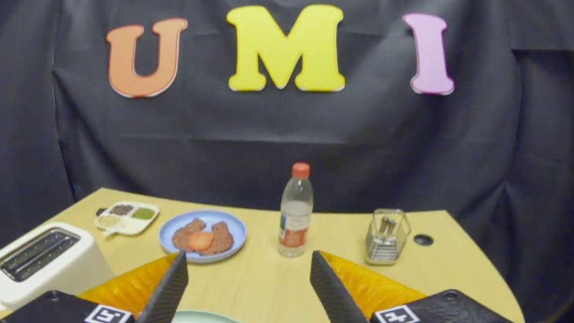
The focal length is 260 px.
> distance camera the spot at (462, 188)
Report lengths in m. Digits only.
0.819
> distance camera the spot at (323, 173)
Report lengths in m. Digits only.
0.831
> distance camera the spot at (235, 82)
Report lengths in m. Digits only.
0.765
